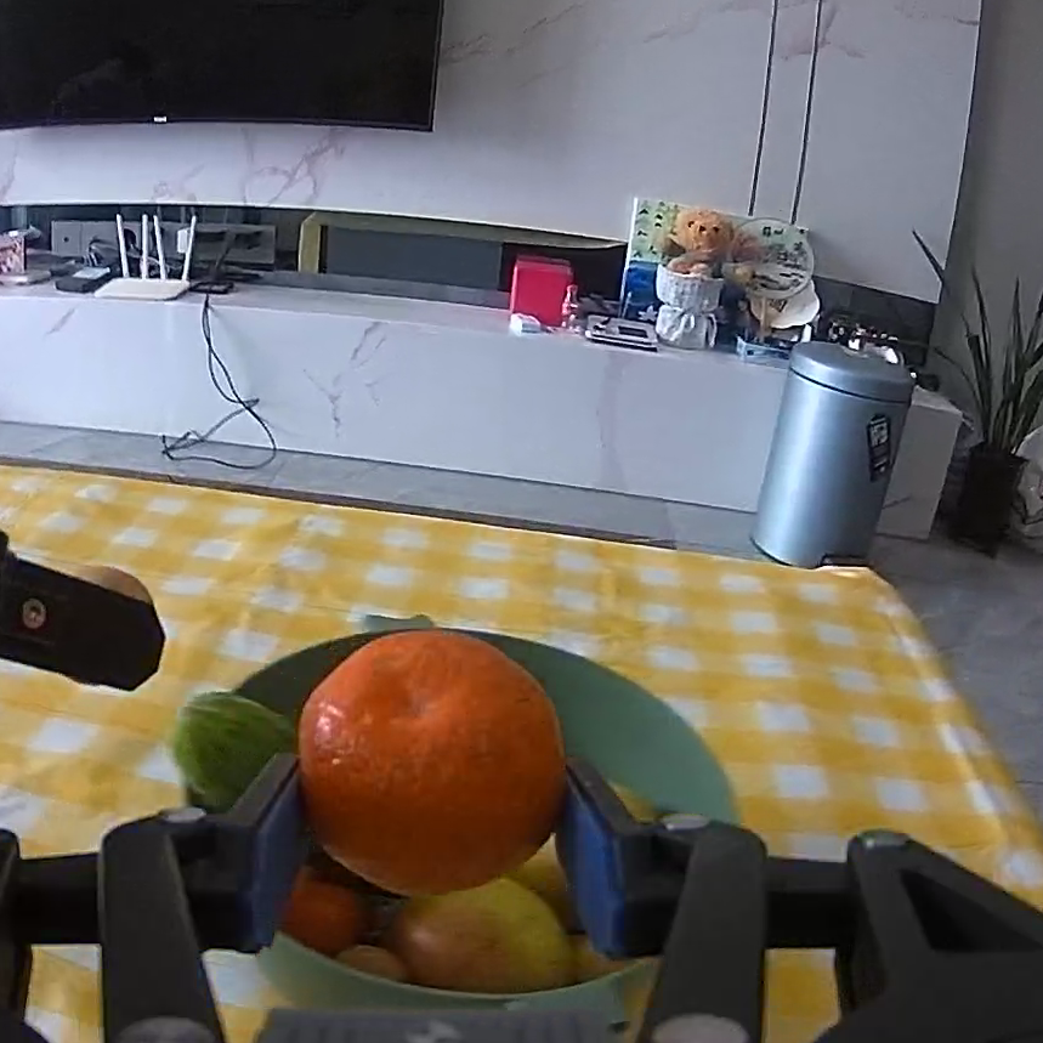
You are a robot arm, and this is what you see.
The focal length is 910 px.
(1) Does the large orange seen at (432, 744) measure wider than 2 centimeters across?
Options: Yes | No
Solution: Yes
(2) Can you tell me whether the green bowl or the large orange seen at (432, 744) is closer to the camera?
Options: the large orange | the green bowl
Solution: the large orange
